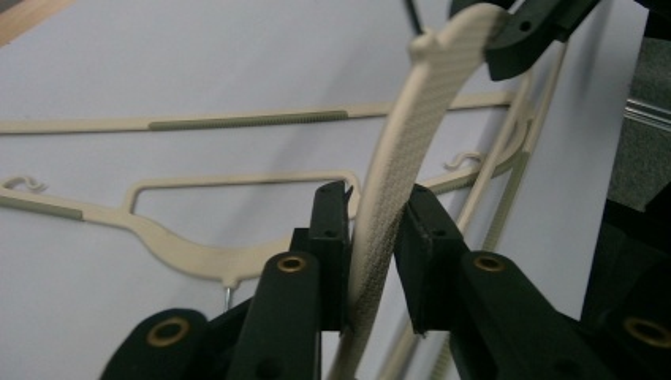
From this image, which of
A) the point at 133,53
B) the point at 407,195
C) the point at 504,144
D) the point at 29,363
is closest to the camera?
the point at 407,195

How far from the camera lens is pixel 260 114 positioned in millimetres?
257

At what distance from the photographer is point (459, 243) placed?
7.6 cm

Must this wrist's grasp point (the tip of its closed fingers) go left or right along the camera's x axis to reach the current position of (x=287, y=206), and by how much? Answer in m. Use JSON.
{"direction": "left", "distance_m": 0.041}

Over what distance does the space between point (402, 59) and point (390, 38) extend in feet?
0.09

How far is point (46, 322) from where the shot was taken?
188 mm

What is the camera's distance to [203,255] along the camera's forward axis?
203 millimetres

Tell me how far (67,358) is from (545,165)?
0.30 m

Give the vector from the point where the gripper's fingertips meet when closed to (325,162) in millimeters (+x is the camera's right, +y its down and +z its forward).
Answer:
(-17, -25, 124)

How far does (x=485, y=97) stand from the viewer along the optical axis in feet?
0.85

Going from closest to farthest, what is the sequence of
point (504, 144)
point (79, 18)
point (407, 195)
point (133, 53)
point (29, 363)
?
point (407, 195) → point (29, 363) → point (504, 144) → point (133, 53) → point (79, 18)

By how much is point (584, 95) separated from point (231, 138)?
26.7 centimetres

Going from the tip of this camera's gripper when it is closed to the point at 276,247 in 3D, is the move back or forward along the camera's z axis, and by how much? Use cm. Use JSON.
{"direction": "forward", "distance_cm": 9.1}

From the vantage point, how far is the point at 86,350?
0.18 metres

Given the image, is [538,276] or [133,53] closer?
[538,276]

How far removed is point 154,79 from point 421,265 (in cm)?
28.6

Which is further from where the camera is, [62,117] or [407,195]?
[62,117]

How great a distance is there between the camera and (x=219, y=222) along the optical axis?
216 millimetres

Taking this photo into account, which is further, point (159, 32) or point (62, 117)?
point (159, 32)

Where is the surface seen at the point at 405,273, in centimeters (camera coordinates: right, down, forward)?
(1.9, 2.2, 9.0)

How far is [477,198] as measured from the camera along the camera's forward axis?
0.22m

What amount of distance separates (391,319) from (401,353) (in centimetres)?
1.7

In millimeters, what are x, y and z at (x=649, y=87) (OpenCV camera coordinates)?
(940, -302, 1014)

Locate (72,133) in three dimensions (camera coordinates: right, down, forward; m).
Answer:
(-0.198, -0.042, 0.257)

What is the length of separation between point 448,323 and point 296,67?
251mm

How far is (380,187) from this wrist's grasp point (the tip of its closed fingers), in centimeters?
3.0

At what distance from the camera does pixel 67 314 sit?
0.19 m
